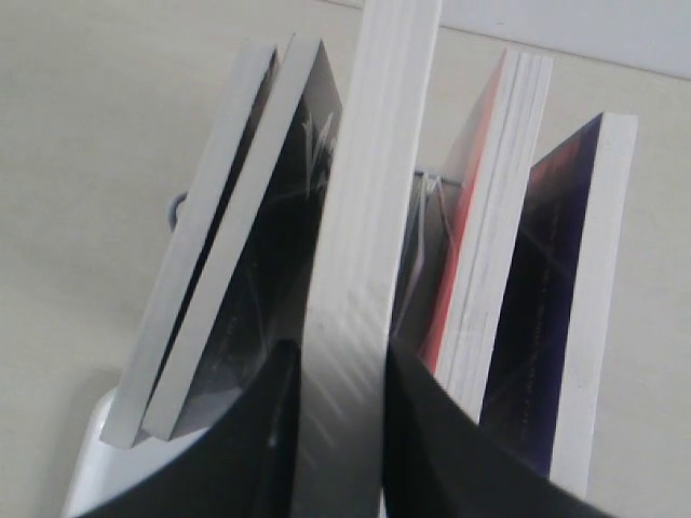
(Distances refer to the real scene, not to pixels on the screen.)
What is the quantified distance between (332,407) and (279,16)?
1.291 ft

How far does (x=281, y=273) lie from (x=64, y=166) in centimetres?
27.4

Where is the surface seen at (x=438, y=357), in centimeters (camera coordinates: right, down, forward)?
(3.0, 3.8, 16.6)

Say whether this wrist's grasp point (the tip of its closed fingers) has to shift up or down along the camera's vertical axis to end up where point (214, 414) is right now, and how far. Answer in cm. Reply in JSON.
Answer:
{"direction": "down", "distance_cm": 3.5}

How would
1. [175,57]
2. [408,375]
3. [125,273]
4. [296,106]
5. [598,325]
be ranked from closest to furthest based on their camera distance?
[408,375] → [598,325] → [296,106] → [125,273] → [175,57]

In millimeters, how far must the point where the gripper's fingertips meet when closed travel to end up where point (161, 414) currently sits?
81

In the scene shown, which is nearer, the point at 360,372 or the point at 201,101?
the point at 360,372

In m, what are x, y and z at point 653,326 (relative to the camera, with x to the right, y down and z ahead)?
(0.209, 0.060, 0.362)

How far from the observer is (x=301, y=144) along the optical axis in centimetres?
20.4

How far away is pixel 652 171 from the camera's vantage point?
38.2 cm

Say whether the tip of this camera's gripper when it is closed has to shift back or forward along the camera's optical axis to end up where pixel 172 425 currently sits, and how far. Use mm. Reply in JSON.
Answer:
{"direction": "forward", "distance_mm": 50}

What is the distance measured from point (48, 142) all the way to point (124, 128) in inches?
2.41

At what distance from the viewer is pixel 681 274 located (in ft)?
1.204

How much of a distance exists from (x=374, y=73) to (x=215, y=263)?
9.9cm

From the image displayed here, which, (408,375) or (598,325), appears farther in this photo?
(598,325)

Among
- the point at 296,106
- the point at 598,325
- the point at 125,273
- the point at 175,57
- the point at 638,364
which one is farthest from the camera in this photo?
the point at 175,57

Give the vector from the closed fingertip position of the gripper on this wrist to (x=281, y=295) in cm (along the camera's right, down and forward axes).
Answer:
(-2.7, -0.6, 11.7)

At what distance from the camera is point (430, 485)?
0.212 feet

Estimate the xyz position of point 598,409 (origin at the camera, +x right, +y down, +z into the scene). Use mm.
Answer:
(168, 114, 355)

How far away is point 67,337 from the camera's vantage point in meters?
0.389

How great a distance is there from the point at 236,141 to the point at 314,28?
267 millimetres

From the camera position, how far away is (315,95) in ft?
0.670

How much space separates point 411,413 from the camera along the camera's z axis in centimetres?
7.9

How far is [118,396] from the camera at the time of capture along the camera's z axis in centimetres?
17.3

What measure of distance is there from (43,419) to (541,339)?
353 mm

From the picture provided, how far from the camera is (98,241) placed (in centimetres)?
40.0

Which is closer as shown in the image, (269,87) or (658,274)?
(269,87)
